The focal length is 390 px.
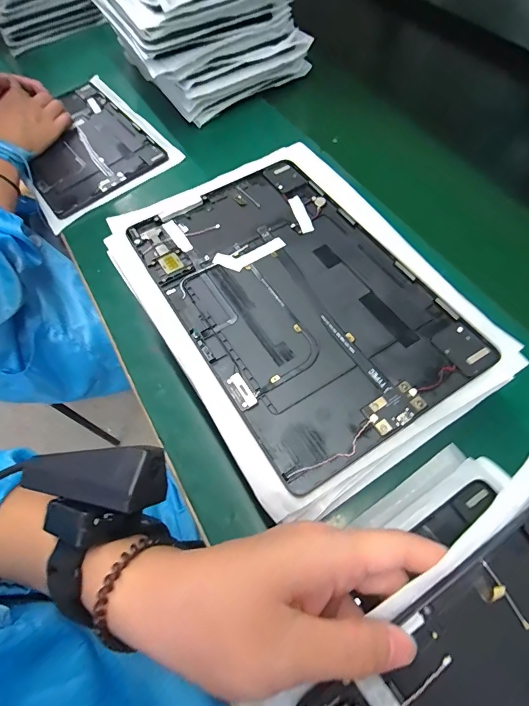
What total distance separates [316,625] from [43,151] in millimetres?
661

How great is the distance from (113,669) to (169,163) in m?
0.54

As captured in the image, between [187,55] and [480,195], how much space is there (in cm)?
75.5

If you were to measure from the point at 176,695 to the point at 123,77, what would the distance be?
890 mm

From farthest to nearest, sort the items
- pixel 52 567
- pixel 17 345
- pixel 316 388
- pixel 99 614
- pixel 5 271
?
pixel 17 345 → pixel 5 271 → pixel 316 388 → pixel 52 567 → pixel 99 614

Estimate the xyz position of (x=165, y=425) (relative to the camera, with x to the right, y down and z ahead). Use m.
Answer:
(-0.093, 0.067, 0.360)

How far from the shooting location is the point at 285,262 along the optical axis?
1.010ft

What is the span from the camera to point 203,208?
340 mm

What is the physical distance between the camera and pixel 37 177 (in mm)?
528

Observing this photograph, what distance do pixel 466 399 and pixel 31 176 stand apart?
0.58 metres

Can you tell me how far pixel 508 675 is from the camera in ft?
0.58

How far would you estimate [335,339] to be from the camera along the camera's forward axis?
10.62 inches

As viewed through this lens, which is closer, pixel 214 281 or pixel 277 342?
pixel 277 342

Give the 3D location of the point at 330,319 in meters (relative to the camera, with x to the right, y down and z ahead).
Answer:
(0.048, -0.024, 0.278)

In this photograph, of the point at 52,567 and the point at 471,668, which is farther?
the point at 52,567

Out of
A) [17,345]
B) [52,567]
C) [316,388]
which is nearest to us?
[52,567]

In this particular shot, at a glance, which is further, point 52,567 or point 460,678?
point 52,567

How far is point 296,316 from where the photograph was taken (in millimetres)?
279

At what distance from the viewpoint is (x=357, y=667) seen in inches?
6.04

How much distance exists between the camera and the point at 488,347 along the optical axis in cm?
25.7

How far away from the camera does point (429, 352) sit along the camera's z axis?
261 millimetres

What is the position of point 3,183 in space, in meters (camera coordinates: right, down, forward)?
(-0.334, -0.217, 0.494)

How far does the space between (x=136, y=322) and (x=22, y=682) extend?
0.29m
